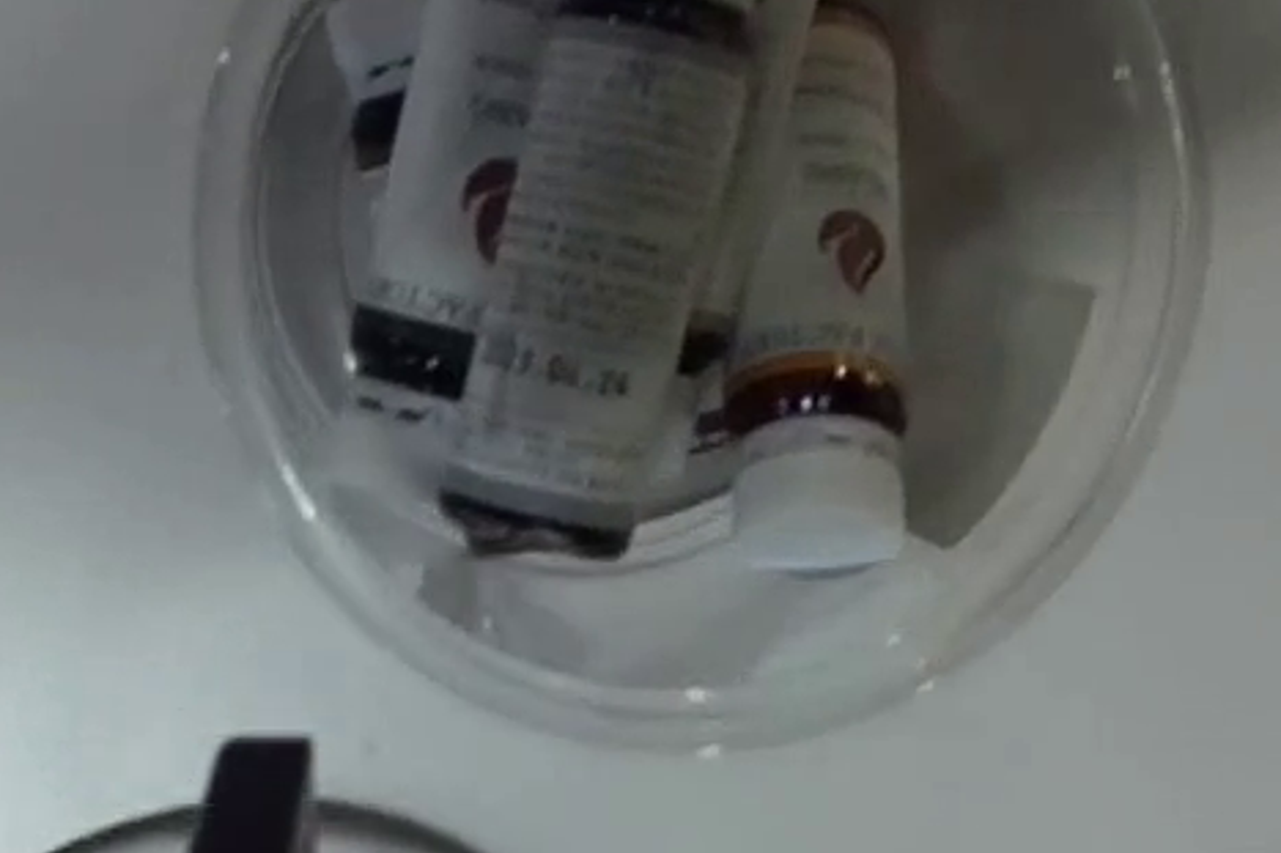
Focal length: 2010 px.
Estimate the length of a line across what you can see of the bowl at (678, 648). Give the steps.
Physical size: about 15.1 cm
Edge pixels: (218, 372), (1172, 59)
Apparent size = sqrt((1172 - 218)^2 + (372 - 59)^2) = 1004 px
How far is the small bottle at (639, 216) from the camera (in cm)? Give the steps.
Physical size: about 2.3 cm
Edge pixels: (514, 187), (709, 232)
Apparent size = sqrt((709 - 514)^2 + (232 - 187)^2) = 200 px
Depth = focal length * physical size / apparent size = 2010 * 2.3 / 200 = 23.1 cm
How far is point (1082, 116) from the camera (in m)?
0.303
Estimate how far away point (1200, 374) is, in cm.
31.8
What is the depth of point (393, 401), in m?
0.252
